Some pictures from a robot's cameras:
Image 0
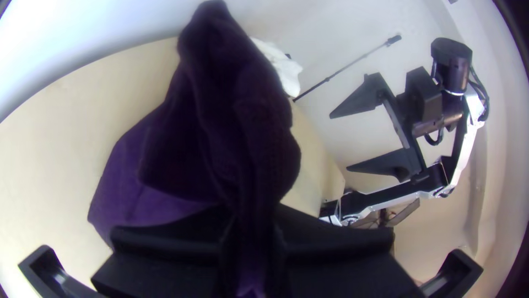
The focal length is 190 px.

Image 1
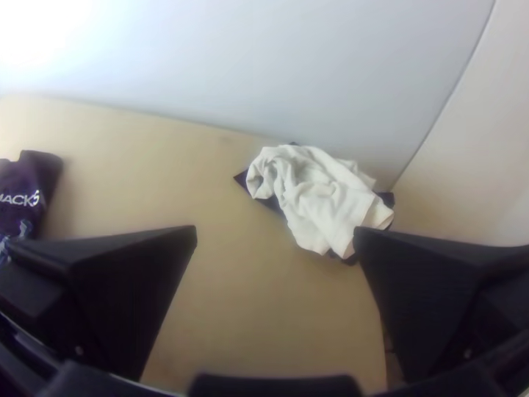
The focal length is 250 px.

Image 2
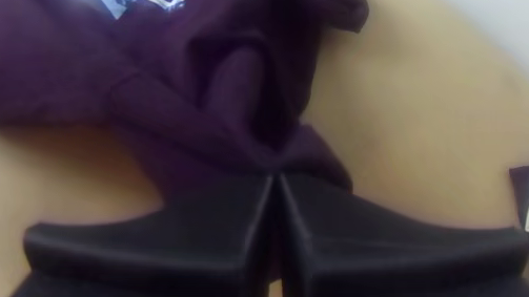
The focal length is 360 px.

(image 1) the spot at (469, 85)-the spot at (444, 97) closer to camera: the spot at (469, 85)
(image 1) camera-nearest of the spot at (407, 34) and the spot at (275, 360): the spot at (275, 360)
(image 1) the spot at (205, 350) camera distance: 0.290 m
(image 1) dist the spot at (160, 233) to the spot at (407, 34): 0.693 m
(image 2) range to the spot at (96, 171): 0.242 m
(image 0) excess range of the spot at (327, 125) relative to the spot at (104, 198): 1.102 m
